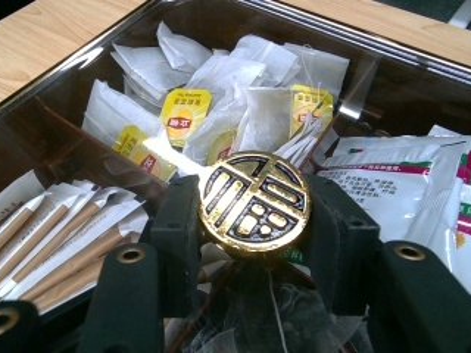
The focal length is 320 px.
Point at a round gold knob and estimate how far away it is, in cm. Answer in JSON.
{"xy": [256, 200], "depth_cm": 8.7}
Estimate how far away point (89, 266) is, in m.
0.125
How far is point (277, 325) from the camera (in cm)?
9.8
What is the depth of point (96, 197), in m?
0.149
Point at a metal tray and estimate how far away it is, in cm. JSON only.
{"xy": [383, 49], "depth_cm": 16.2}
